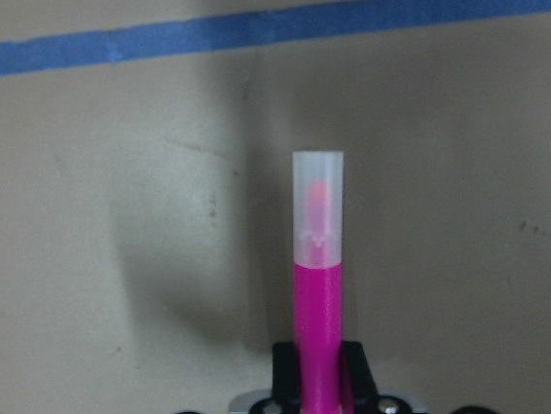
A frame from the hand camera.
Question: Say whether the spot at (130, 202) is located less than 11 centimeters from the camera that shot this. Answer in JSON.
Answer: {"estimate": false}

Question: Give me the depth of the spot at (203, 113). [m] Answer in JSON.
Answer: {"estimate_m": 0.144}

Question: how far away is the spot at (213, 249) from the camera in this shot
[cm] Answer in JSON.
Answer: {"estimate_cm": 15.1}

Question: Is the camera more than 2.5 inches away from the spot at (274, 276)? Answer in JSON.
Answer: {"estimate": true}

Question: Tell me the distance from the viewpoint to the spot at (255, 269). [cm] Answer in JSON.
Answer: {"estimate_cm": 15.2}

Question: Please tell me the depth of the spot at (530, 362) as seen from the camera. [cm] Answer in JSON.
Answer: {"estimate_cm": 16.0}

